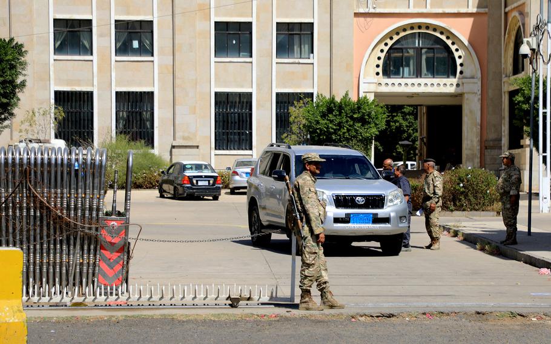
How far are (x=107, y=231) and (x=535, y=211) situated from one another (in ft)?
64.2

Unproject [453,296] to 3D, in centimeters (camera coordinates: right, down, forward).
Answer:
(233, 162, 1075)

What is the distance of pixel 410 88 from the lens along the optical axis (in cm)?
4406

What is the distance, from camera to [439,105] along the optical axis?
50.9 meters

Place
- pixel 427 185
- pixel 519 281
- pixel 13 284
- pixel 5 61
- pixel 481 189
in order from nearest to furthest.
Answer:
1. pixel 13 284
2. pixel 519 281
3. pixel 427 185
4. pixel 481 189
5. pixel 5 61

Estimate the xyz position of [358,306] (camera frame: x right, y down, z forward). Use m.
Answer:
(0.98, 1.58, 9.73)

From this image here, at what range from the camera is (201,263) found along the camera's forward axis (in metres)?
14.0

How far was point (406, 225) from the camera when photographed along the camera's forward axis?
49.5 feet

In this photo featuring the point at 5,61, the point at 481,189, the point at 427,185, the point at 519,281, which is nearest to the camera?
the point at 519,281

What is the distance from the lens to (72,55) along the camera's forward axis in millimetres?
43656

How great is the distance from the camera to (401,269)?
13.5 metres

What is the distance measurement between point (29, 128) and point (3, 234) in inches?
1368

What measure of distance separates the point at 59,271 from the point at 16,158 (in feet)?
4.65

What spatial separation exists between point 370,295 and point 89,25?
1420 inches

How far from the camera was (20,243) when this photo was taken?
960cm

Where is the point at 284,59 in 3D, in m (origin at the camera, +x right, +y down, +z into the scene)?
(0.47, -6.06, 44.22)

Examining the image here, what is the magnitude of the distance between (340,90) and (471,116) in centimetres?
730

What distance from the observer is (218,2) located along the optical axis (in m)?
44.0

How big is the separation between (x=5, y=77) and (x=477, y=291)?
31.3 meters

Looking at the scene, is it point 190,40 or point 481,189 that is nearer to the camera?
point 481,189

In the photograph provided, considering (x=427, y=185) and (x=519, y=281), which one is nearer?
(x=519, y=281)

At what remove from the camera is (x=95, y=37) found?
4356 centimetres
